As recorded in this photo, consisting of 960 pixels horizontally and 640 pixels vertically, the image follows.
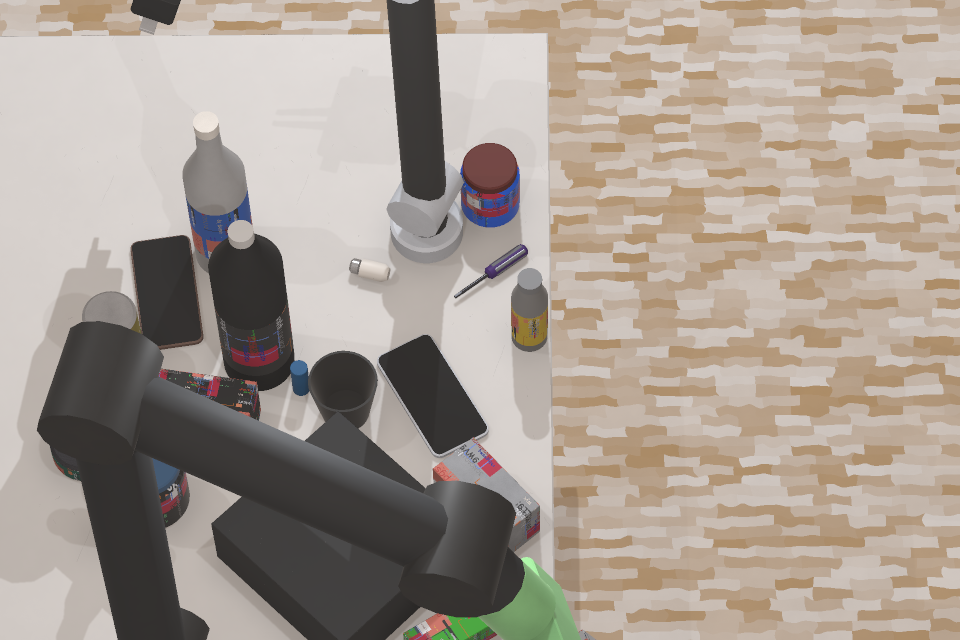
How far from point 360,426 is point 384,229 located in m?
0.283

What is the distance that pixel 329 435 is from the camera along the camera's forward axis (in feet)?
12.716

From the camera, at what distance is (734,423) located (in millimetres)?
4770

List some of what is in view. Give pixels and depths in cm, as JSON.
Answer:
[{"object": "phone", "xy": [432, 395], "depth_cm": 399.5}, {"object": "plug", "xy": [370, 269], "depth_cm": 406.7}]

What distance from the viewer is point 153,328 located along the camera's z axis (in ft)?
13.272

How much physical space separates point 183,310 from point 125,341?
3.086 feet

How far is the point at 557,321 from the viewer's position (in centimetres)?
485.7

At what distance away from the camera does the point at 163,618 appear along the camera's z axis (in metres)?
3.540

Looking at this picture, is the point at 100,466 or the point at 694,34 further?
the point at 694,34

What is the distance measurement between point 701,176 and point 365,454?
49.99 inches

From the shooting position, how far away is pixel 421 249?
4.068 m

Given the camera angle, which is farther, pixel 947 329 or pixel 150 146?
pixel 947 329

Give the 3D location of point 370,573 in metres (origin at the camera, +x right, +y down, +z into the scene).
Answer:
(-0.127, 0.295, 3.787)

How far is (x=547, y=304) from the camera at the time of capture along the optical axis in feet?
13.003

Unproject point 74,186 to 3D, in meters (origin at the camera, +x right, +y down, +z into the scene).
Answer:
(-0.517, -0.170, 4.157)

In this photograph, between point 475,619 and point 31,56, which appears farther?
point 31,56

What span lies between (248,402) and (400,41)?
50.2 centimetres

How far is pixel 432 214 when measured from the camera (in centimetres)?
399.9
